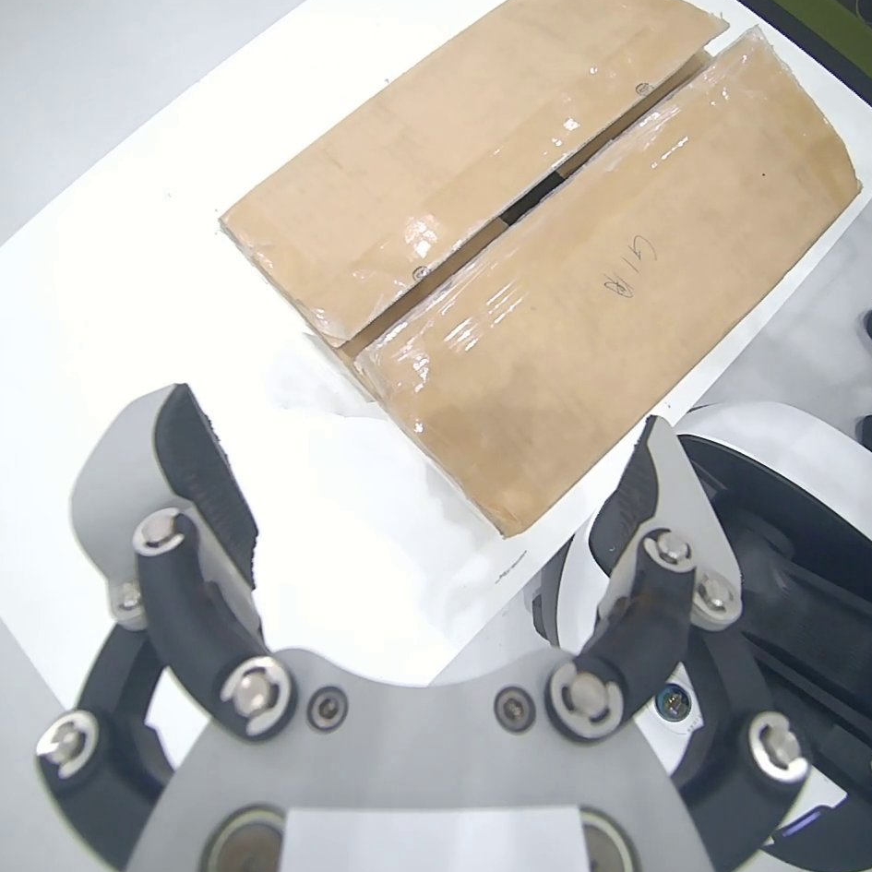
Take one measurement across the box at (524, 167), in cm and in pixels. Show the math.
Real size ~ 23.7 cm
Edges: (427, 58), (697, 361)
Size in pixels = sqrt((697 - 427)**2 + (361 - 58)**2) = 406 px
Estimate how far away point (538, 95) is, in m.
0.25
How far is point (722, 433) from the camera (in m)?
0.71
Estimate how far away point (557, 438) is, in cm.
22.4
